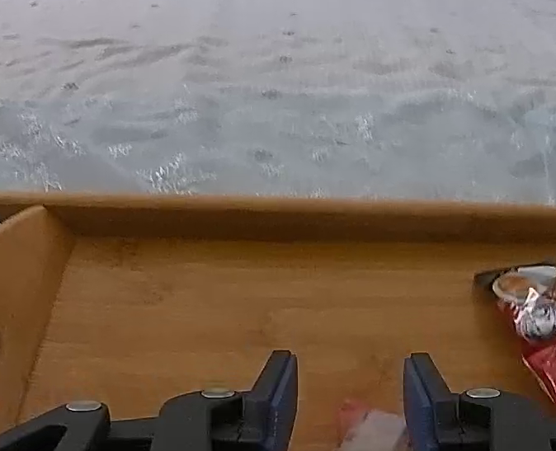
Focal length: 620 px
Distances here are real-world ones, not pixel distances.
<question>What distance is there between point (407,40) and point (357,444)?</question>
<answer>49.3 cm.</answer>
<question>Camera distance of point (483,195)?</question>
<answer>32.6 cm.</answer>
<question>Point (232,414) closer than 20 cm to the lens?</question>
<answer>Yes.</answer>
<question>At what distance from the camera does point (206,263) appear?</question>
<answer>26.0 cm.</answer>
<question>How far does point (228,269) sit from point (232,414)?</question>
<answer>15.0 cm.</answer>
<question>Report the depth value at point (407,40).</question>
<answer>57.4 cm.</answer>
